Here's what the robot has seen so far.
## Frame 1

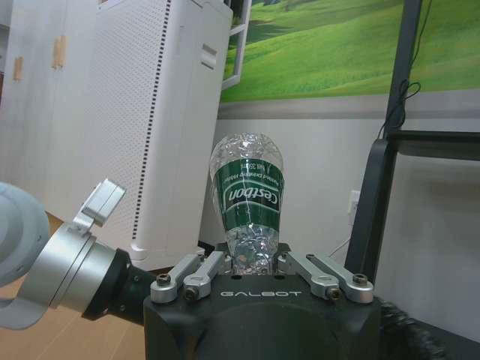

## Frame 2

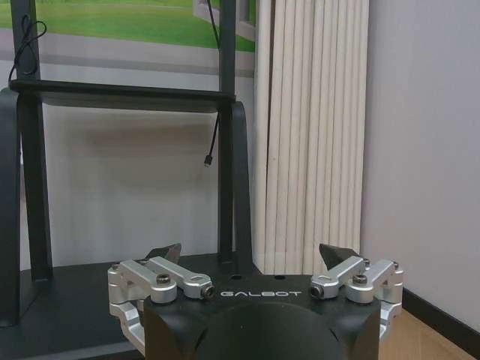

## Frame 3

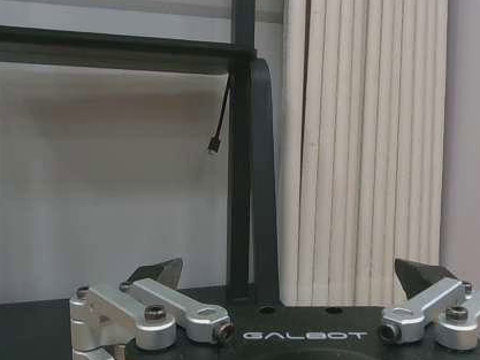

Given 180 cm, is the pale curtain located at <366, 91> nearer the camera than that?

Yes.

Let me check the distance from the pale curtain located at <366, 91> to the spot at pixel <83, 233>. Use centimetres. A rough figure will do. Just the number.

68

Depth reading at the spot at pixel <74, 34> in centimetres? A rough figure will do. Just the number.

66

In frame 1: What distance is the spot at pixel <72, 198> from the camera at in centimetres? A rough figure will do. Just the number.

132

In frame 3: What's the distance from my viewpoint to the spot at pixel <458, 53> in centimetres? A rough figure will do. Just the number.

97

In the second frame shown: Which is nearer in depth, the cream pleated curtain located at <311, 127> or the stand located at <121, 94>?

stand

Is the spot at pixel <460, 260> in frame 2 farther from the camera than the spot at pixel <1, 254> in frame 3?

No.

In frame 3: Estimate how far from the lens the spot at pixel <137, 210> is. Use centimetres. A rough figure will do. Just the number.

101

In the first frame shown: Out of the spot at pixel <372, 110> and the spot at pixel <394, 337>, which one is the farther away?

spot at pixel <372, 110>

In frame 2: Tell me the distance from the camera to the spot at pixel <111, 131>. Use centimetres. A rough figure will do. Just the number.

92

